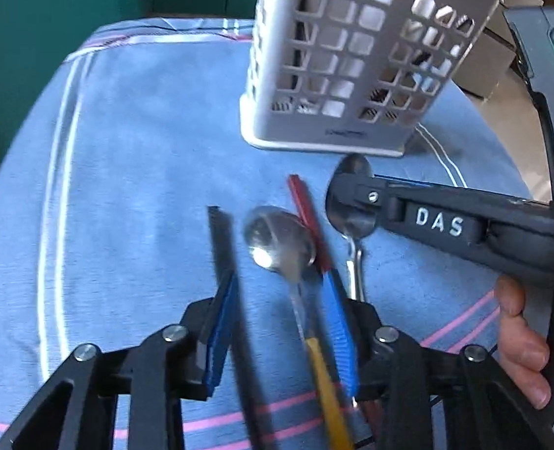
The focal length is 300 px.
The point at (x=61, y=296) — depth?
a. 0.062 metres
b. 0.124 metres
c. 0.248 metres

b.

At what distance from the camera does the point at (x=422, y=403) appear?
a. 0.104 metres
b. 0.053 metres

b.

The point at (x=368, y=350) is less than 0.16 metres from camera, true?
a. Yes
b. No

a.

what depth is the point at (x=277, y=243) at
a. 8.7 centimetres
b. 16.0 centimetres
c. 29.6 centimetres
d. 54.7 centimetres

b.

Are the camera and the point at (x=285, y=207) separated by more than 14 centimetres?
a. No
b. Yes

b.

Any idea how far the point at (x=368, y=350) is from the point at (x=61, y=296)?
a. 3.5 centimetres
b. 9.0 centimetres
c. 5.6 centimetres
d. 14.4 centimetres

d.

